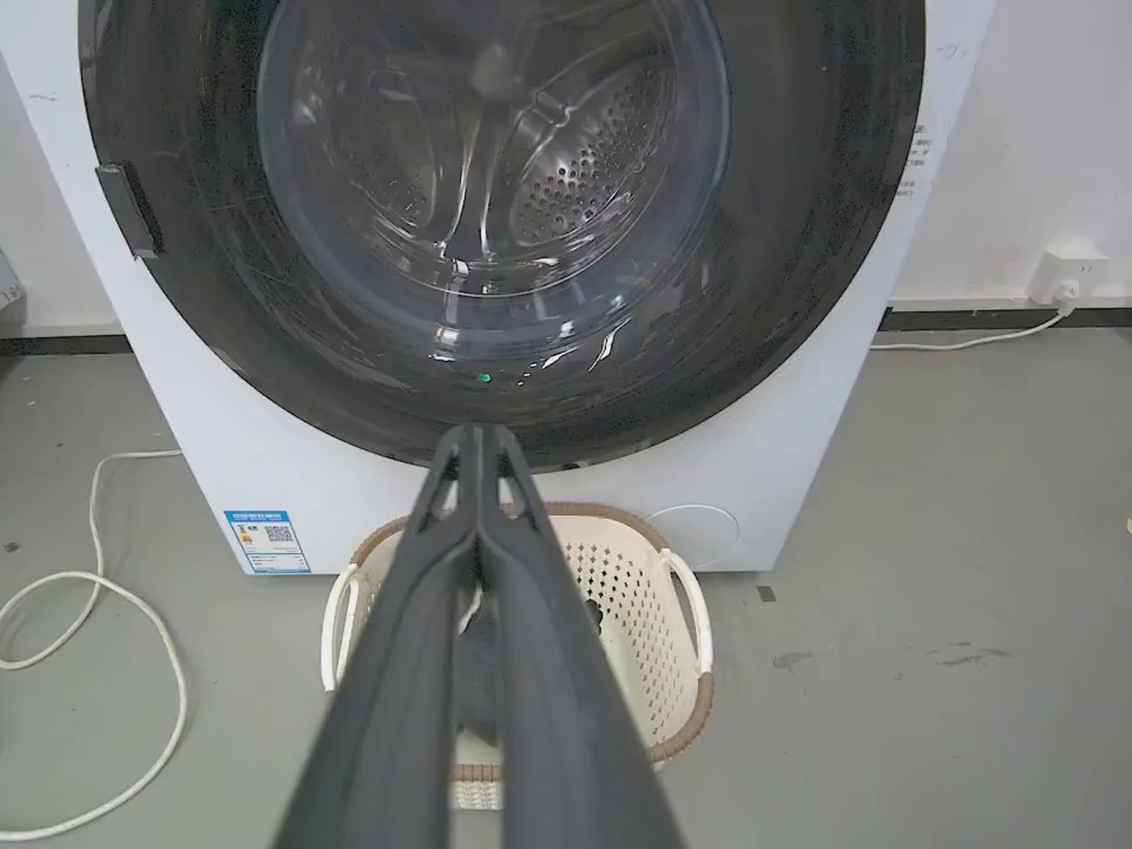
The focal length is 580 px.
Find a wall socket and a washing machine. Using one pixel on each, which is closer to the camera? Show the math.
Wall socket: pixel (1072, 263), depth ≈ 91.2 cm
Washing machine: pixel (532, 216), depth ≈ 43.7 cm
Compare the depths: 43.7 < 91.2
Closer: washing machine
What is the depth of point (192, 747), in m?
0.551
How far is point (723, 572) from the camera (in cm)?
67.4
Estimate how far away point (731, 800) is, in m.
0.494
